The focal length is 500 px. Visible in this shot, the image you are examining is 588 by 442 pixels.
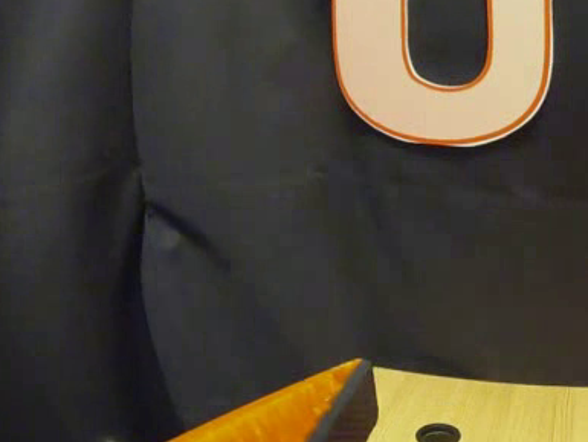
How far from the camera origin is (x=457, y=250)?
1.897ft

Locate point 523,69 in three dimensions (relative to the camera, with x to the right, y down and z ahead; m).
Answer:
(0.236, -0.184, 0.452)

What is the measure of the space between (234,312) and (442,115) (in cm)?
43.4

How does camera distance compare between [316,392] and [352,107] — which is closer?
[316,392]

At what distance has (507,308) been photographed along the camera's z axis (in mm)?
571

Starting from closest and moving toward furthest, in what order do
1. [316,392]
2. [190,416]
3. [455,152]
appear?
1. [316,392]
2. [455,152]
3. [190,416]

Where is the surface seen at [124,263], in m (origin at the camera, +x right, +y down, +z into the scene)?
(-0.257, 0.075, 0.694)

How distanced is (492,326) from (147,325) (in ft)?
1.672

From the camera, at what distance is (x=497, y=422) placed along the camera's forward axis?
0.560 metres

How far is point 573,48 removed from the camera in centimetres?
41.4

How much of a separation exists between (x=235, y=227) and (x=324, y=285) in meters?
0.150

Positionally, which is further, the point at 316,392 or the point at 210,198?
the point at 210,198

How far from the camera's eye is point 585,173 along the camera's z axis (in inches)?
17.94

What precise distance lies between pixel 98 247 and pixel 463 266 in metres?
0.497

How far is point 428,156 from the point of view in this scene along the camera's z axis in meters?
0.559

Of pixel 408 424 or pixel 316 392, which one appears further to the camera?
pixel 408 424

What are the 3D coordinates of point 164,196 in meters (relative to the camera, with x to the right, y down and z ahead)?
(-0.193, -0.034, 0.700)

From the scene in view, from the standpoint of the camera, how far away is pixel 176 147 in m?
0.679

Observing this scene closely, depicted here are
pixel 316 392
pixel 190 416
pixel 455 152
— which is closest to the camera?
pixel 316 392

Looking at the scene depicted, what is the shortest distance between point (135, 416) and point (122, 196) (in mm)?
373

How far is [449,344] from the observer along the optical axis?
2.081 ft

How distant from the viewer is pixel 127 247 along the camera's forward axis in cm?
69.9

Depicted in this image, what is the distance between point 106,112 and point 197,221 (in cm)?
21.4
